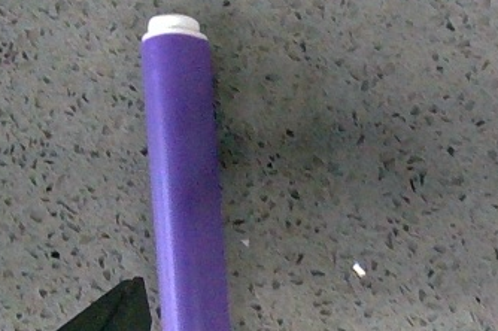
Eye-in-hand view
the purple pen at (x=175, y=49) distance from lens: 13 cm
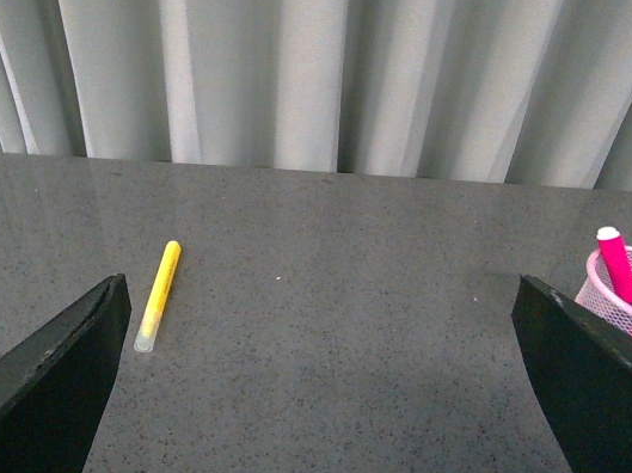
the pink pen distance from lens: 35 cm
